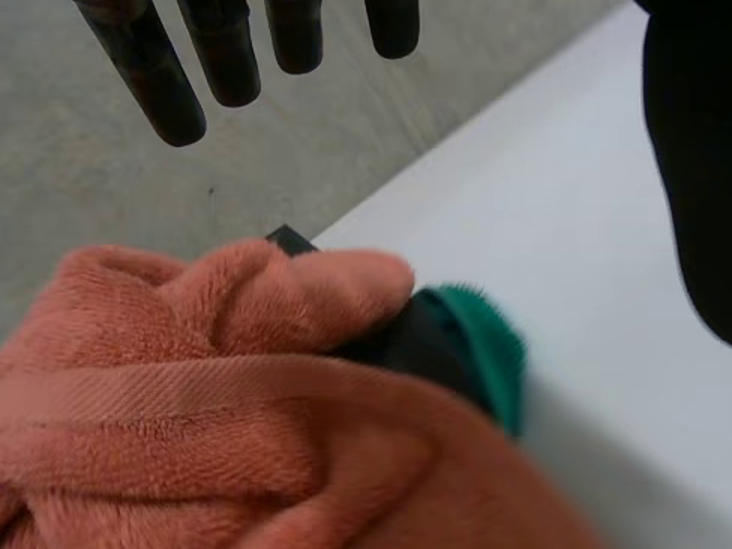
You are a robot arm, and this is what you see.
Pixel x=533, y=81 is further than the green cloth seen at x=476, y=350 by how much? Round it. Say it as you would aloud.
forty centimetres
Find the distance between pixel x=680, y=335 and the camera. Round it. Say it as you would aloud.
twenty centimetres
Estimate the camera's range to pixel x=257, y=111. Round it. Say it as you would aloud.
fifty-eight centimetres
